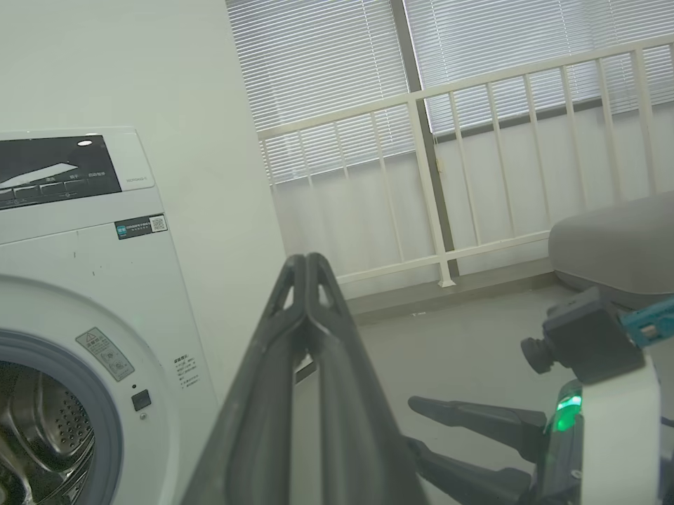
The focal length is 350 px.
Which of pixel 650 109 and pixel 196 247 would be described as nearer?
pixel 196 247

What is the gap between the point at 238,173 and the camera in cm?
117.2

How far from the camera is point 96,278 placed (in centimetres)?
40.4

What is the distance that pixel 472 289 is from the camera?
181.5 centimetres

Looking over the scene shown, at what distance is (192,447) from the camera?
1.572 feet

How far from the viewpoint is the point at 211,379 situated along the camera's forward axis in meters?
0.51

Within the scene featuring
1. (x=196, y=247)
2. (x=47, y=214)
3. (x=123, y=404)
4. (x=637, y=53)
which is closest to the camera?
(x=47, y=214)

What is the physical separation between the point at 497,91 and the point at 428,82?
0.33 metres

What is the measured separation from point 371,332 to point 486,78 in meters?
1.34

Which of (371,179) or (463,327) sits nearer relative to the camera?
(463,327)

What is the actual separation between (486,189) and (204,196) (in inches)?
55.48

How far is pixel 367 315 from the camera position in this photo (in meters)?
1.84

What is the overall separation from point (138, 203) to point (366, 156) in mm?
1493

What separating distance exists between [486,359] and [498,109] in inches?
47.14

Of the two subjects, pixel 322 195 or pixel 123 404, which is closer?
pixel 123 404

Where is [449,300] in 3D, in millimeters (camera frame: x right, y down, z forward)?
(573, 247, 1809)

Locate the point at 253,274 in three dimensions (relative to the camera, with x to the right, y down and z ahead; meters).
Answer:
(-0.310, 0.082, 1.243)

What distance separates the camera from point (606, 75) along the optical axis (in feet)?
5.16

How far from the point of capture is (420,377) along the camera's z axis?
1.25 m

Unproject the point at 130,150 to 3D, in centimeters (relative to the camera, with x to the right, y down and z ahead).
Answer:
(-28.3, -14.0, 44.3)

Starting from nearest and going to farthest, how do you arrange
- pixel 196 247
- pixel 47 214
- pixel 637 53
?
pixel 47 214 < pixel 196 247 < pixel 637 53

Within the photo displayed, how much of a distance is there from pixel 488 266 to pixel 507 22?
1.20m

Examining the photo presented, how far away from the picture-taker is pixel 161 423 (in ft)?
1.54
